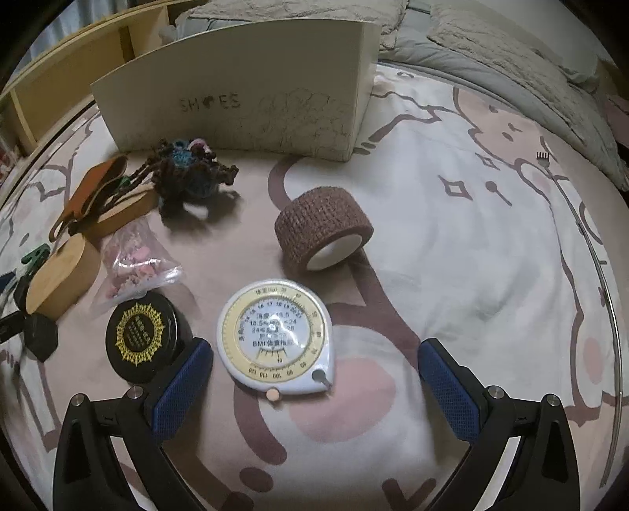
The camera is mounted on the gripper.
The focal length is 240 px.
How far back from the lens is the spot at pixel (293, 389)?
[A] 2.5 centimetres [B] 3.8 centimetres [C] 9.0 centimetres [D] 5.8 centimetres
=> C
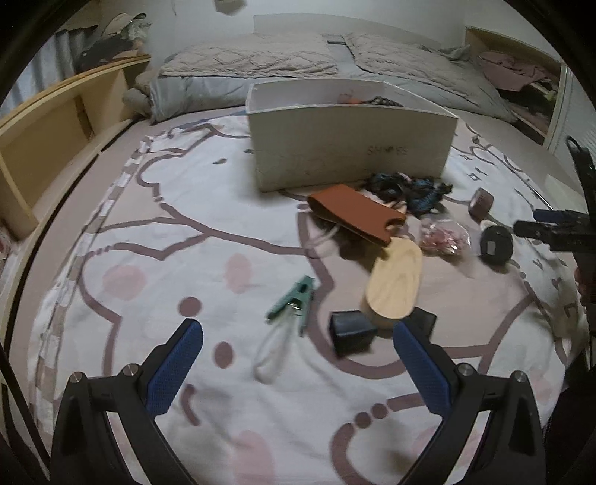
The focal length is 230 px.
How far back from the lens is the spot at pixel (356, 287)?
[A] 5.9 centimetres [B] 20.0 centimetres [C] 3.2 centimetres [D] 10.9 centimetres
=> B
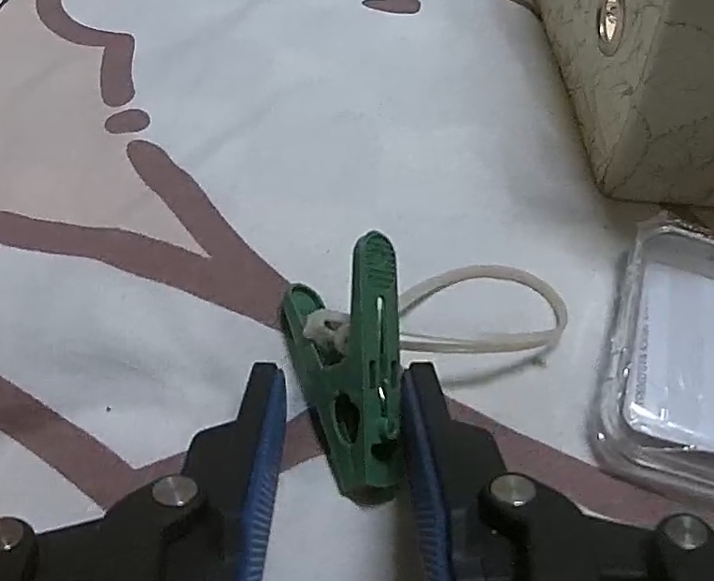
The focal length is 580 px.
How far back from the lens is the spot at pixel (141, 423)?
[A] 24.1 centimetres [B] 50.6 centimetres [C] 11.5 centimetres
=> C
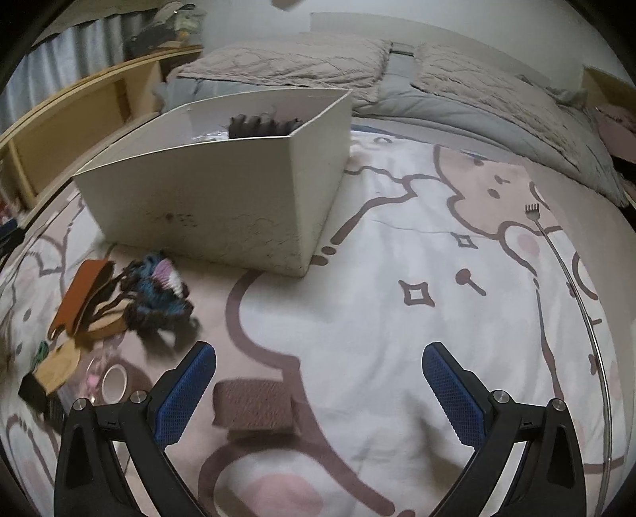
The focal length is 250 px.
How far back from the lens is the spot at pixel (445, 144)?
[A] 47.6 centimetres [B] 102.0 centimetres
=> A
